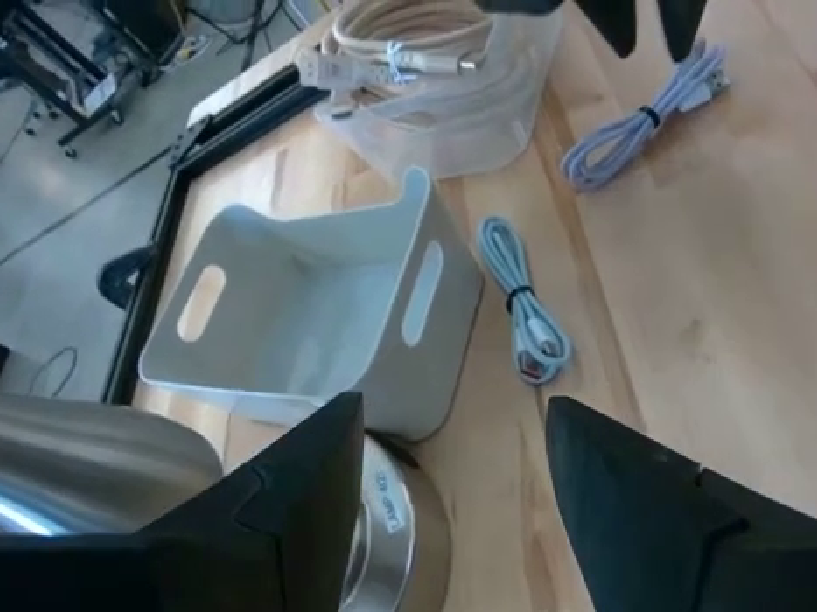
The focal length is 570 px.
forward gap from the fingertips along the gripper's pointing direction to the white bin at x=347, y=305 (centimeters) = 28.4
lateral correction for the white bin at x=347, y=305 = left
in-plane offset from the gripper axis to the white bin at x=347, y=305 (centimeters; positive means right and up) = -5.1, -7.0
